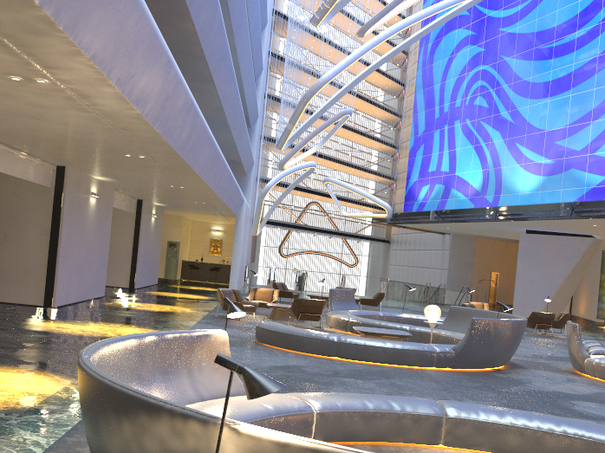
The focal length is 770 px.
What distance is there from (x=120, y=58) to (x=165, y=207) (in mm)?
25824

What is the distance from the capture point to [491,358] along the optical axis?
14.1m

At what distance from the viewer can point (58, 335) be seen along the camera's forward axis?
13.2 metres

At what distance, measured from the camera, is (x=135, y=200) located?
95.0 ft

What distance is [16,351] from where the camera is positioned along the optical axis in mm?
11030

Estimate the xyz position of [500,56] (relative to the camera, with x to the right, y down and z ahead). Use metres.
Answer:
(9.28, -7.96, 36.87)

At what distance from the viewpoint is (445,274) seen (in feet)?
162

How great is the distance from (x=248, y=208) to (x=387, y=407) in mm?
31695

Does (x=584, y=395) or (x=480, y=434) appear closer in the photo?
(x=480, y=434)

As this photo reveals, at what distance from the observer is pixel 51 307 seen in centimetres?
1821

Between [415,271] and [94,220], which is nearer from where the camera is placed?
[94,220]

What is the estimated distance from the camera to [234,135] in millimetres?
28442

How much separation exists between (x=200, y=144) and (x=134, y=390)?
485 inches

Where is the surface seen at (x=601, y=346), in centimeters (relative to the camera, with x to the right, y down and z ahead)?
(578, 234, 1506)

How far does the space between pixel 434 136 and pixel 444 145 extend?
1265 mm

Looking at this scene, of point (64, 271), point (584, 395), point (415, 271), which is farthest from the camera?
point (415, 271)

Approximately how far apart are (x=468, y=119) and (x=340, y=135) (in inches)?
826

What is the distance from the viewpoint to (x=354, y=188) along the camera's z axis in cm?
4180

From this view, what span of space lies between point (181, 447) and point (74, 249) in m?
17.0

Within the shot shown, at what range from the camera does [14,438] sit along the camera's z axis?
20.7ft

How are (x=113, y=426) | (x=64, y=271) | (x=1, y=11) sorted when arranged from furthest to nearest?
(x=64, y=271), (x=1, y=11), (x=113, y=426)

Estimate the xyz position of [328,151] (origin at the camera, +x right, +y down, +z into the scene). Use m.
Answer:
(1.84, -5.28, 54.34)

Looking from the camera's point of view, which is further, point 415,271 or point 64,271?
point 415,271
